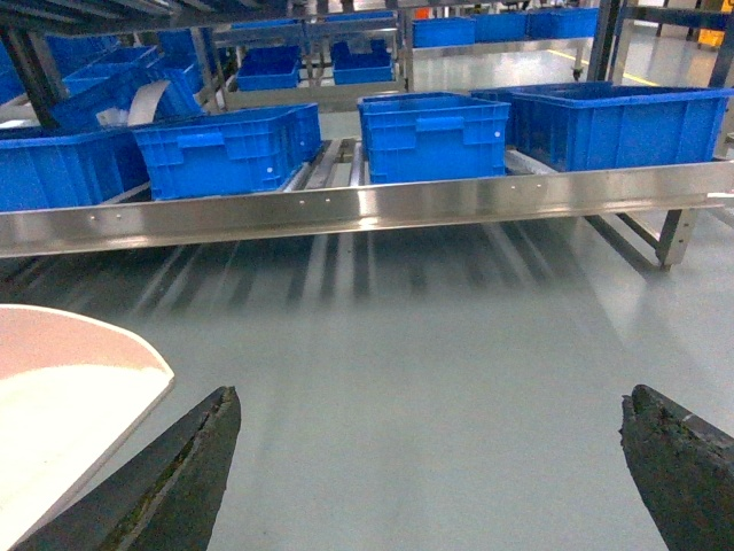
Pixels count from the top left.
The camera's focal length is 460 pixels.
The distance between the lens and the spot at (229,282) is 4.6 feet.
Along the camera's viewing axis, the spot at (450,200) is 3.3 feet out.
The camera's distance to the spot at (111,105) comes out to 4.6 feet.
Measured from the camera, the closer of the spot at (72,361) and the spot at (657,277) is the spot at (72,361).
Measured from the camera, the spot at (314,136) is 5.2 feet away.
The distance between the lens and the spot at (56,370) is 1.0 feet.
